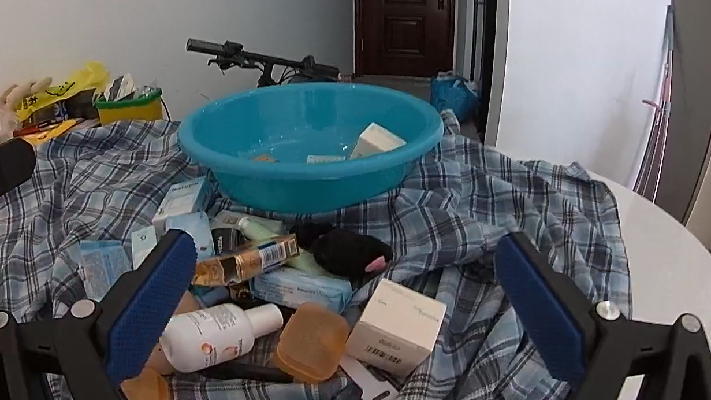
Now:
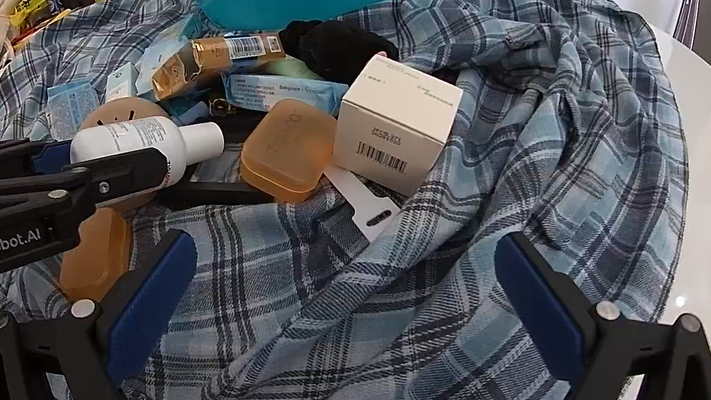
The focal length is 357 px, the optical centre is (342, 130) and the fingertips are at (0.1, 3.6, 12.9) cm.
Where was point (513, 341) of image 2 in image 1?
out of view
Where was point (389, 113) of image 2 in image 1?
[392, 331]
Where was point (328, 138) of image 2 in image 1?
[341, 336]
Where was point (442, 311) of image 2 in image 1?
out of view
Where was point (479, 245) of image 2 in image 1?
out of view
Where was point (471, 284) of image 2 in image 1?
out of view
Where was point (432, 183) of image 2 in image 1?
[421, 375]
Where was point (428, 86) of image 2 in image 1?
[421, 305]
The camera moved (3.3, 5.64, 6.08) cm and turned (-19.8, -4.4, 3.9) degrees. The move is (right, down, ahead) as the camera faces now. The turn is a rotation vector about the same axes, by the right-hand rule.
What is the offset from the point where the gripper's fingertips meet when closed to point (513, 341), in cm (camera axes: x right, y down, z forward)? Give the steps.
Same point in image 1: out of view, so can't triangulate
Estimated depth ~ 11.2 cm
Right of the camera ~ 6.9 cm
Down from the camera ~ 8.5 cm
From the fingertips = (right, down, depth) - fingertips = (6.9, 8.5, 11.2) - (0.1, 3.6, 12.9) = (6.8, 4.9, -1.7) cm
Between the fingers? no
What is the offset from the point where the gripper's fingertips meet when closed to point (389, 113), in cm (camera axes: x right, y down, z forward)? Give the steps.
Same point in image 1: (392, 331)
Lens distortion: too large to triangulate
Estimated depth ~ 15.8 cm
Right of the camera = (x - centre x) * depth / focal length = (389 - 342) * 15.8 / 357 = 2.1 cm
Down from the camera = (y - centre y) * depth / focal length = (113 - 130) * 15.8 / 357 = -0.8 cm
From the fingertips = (right, down, depth) - fingertips = (2.1, -0.8, 15.8) - (0.1, 3.6, 12.9) = (2.0, -4.4, 2.9) cm
Between the fingers? no
